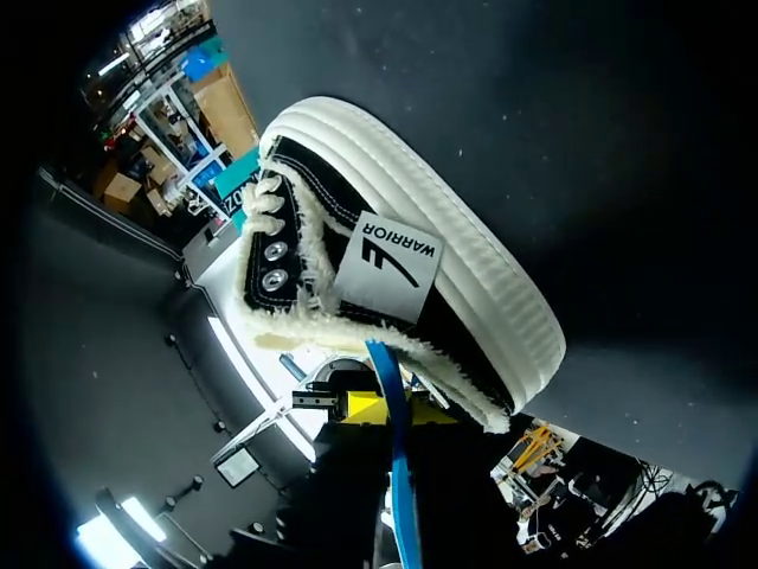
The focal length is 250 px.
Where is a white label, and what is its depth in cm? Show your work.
Location: (391, 261)
Edge pixels: (346, 251), (431, 283)
Size in the image = √((431 − 346)² + (283 − 251)²) = 91 px
Physical size ≈ 3.8 cm
Distance from the camera = focal length × physical size ÷ size in the image = 250 × 3.8 ÷ 91 = 10.4 cm
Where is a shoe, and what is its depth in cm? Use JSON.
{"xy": [486, 340], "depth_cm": 10.0}
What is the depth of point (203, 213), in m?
2.42
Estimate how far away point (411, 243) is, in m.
0.10
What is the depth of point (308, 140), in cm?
10.8
